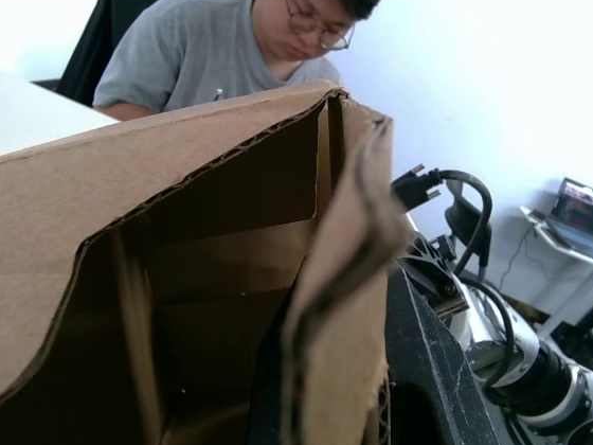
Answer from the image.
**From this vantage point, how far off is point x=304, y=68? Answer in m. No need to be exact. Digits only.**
0.90

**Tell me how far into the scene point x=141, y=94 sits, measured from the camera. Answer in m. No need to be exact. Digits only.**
0.85

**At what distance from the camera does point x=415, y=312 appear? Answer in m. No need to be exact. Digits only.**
0.07

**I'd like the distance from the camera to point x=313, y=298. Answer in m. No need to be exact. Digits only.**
0.07

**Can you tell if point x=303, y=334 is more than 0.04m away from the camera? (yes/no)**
Yes

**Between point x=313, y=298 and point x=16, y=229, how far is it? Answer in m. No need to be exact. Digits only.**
0.04

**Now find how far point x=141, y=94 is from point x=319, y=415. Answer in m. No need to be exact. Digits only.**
0.89

